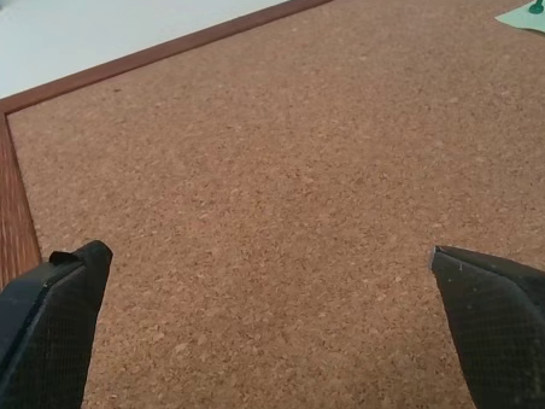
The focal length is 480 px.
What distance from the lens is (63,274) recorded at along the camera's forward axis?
0.08m

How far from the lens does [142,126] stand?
9.93 inches

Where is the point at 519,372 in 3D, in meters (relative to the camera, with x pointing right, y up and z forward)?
(0.038, -0.026, 0.075)

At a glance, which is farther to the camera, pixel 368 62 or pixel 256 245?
pixel 368 62

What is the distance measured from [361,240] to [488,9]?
8.51 inches

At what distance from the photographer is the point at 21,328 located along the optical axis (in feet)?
0.21

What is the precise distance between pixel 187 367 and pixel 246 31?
0.24 meters

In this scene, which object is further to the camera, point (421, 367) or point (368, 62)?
point (368, 62)

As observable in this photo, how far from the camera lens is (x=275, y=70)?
0.919 feet

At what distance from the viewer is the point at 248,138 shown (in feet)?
0.77

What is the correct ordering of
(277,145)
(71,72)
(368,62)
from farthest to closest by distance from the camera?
(71,72)
(368,62)
(277,145)

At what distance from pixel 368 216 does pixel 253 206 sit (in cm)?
4.7

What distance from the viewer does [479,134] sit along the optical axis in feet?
0.73

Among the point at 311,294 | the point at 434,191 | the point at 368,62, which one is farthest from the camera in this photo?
the point at 368,62

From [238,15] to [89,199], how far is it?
0.21 meters

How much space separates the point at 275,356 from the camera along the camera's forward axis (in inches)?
5.91

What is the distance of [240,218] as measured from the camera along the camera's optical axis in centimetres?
19.6

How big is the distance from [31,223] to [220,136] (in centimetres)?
9.8

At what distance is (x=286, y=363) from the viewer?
0.485 ft

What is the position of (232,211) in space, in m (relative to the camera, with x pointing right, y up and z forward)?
(-0.017, -0.003, 0.199)

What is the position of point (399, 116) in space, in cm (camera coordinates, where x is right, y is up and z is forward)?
(6.1, 4.3, 23.6)

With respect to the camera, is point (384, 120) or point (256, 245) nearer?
point (256, 245)

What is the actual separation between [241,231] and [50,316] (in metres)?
0.12
